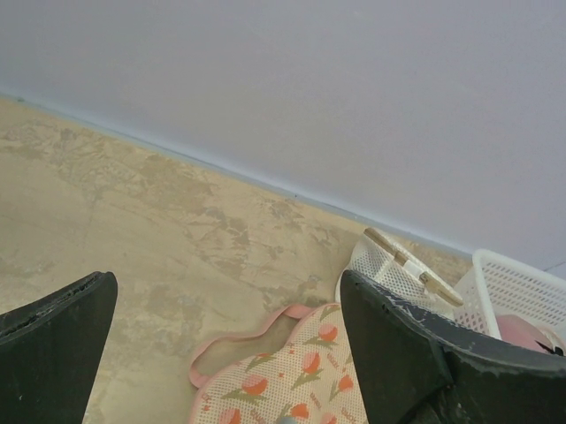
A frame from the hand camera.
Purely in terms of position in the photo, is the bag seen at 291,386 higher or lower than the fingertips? Lower
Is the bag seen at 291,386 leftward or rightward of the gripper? Right
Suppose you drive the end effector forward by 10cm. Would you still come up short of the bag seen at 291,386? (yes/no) No
